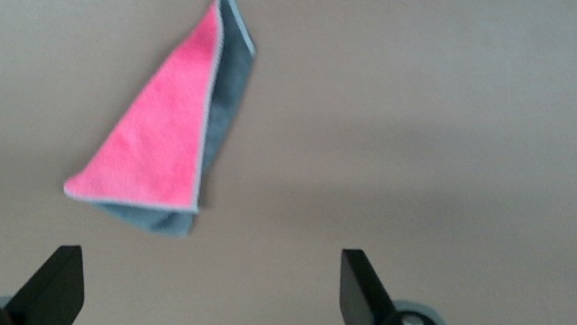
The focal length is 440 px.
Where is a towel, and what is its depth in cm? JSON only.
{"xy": [149, 165], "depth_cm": 43.8}
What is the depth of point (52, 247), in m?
0.464
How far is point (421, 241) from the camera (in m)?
0.472
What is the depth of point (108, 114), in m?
0.449
